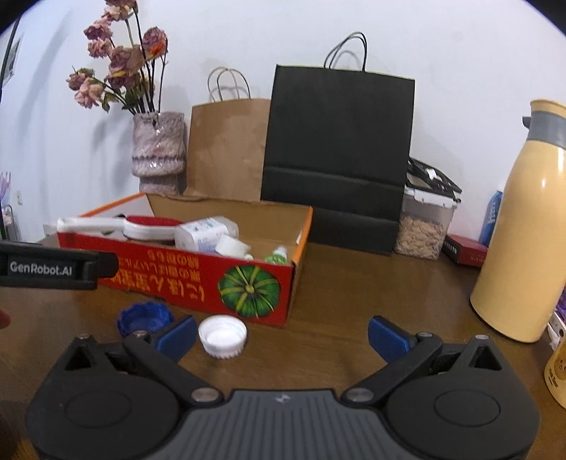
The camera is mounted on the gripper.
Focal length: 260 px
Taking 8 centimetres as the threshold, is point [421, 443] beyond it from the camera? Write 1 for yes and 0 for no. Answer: 0
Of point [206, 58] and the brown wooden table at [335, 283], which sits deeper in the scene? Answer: point [206, 58]
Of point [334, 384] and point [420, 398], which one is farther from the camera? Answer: point [334, 384]
